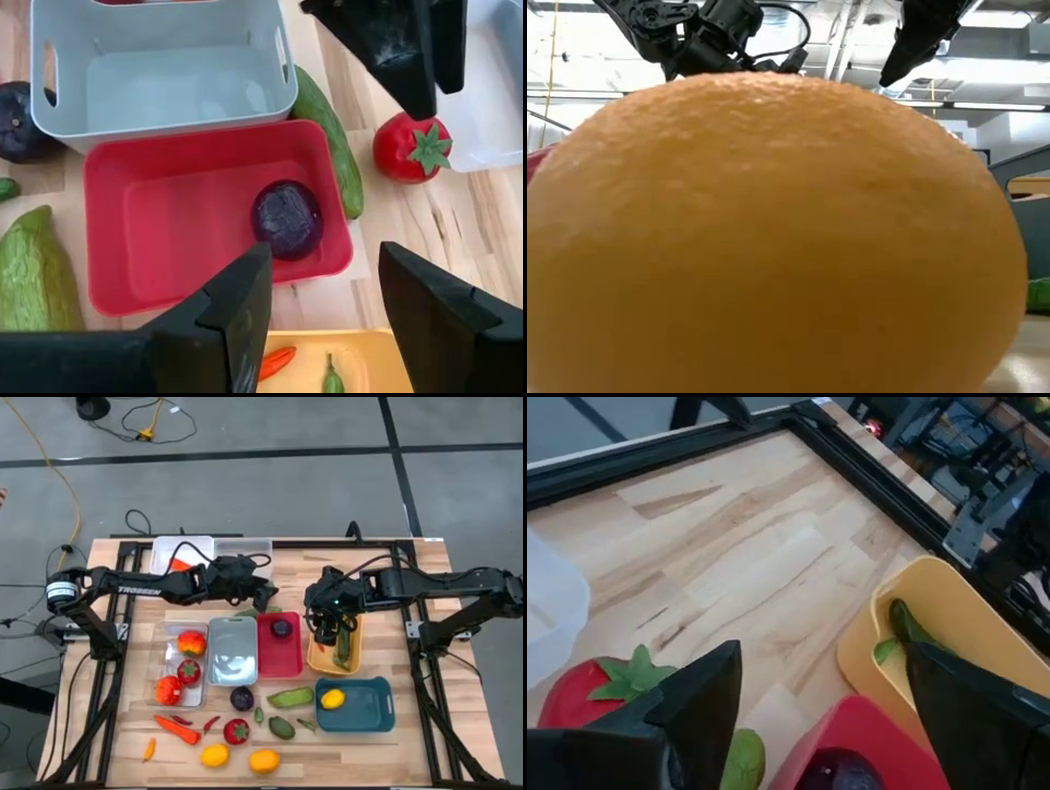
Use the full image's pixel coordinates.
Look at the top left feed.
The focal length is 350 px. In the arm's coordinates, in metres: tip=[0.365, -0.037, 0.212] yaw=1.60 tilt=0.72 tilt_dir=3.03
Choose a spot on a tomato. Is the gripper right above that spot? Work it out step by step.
Tomato: pixel (409, 144)
Going straight down, the gripper lands at: (275, 304)
Offset right in the picture ≈ 0.108 m
Offset up in the picture ≈ 0.128 m
Picture right, in the arm's axes = (cos(yaw), sin(yaw)) = (cos(1.60), sin(1.60)) = (-0.029, 1.000)
Picture up, in the arm's axes = (-sin(yaw), cos(yaw)) = (-1.000, -0.029)
Move = offset right * picture right + offset up * picture up = 0.108 * (-0.029, 1.000) + 0.128 * (-1.000, -0.029) = (-0.131, 0.104) m
Target = tip + move = (0.365, -0.037) + (-0.131, 0.104) = (0.234, 0.067) m
Distance to move = sqrt((-0.131)^2 + 0.104^2) = 0.167 m
Lined up (within 0.02 m)? 0.167 >= 0.02, so no
